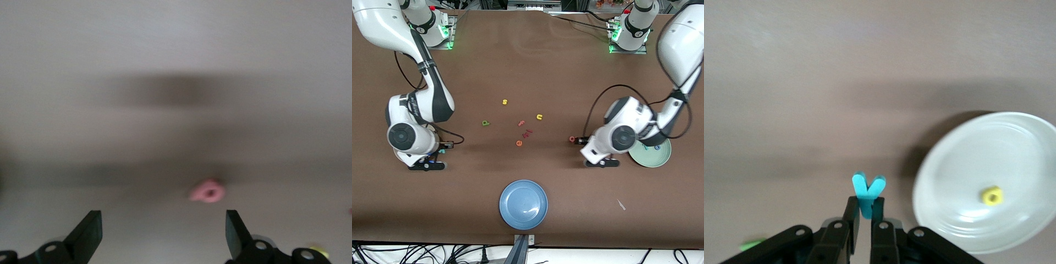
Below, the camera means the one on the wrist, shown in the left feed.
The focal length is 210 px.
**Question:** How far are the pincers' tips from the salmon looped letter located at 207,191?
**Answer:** 3.5 inches

